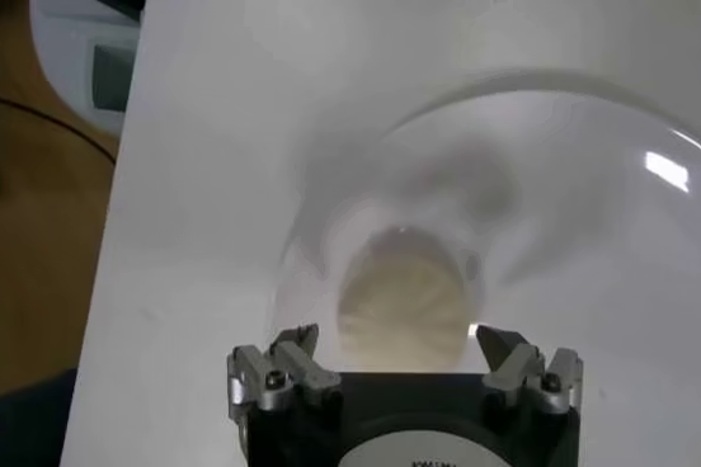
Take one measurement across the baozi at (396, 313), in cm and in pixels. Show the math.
True size ~ 8.2 cm
Edges: (339, 313), (467, 313)
Apparent size = 467 - 339 = 128 px
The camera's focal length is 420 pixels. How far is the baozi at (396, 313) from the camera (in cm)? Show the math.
Distance = focal length * true size / apparent size = 420 * 8.2 / 128 = 26.9 cm
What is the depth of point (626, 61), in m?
0.260
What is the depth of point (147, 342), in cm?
29.4
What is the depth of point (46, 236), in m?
1.109
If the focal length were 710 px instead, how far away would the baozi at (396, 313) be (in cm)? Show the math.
Distance = focal length * true size / apparent size = 710 * 8.2 / 128 = 45.5 cm
